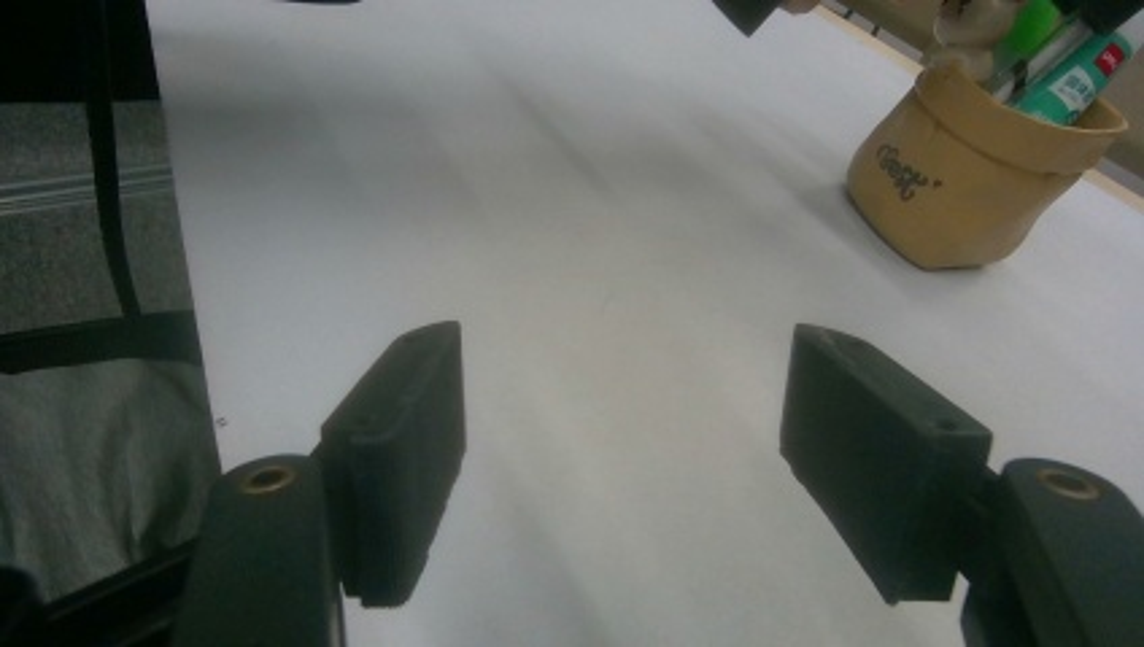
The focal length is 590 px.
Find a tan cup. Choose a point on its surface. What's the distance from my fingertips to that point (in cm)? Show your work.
Where the fingertips would meet: pixel (617, 357), depth: about 11.2 cm
Tan cup: pixel (964, 168), depth: about 24.2 cm
Forward = object depth - fingertip depth = 24.2 - 11.2 = 13.0 cm
Right of the fingertips: about 15.5 cm
Down from the fingertips: about -7.1 cm
Total distance = sqrt(forward^2 + right^2 + down^2) = sqrt(13.0^2 + 15.5^2 + (-7.1)^2) = 21.4 cm
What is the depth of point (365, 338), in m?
0.19
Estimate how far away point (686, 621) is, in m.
0.15
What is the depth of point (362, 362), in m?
0.18
